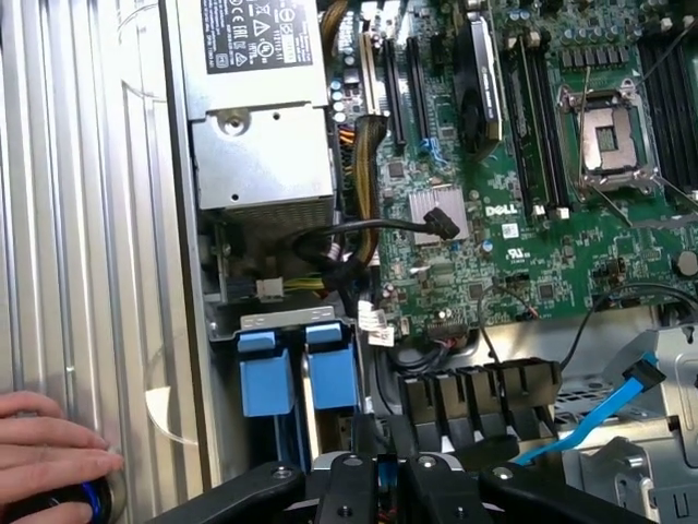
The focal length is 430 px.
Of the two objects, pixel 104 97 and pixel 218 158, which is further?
pixel 104 97

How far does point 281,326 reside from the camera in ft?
0.680

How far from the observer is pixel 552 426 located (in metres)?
0.264

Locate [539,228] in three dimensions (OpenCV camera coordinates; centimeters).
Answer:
(16.0, -3.2, 35.8)

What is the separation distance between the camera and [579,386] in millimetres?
361

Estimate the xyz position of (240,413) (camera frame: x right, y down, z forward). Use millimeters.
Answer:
(-58, 79, 232)

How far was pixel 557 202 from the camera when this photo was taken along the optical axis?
0.351 meters

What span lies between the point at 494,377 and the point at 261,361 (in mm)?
152

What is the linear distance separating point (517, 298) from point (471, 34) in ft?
0.646

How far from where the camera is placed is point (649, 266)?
360 millimetres

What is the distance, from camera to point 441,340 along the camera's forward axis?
34.1 centimetres

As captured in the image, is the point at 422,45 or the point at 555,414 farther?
the point at 422,45

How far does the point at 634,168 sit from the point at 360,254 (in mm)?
263

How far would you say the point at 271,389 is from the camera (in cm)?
20.3

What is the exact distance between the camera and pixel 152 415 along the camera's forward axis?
35.4 centimetres

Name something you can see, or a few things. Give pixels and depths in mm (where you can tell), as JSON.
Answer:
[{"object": "light blue cable", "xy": [612, 409]}, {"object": "grey power-supply box", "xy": [263, 141], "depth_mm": 203}, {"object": "ribbed outer panel", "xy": [76, 219], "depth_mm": 365}, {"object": "motherboard", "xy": [513, 219], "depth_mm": 358}]

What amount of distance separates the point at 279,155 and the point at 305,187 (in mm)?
20

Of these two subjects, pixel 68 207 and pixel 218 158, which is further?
pixel 68 207
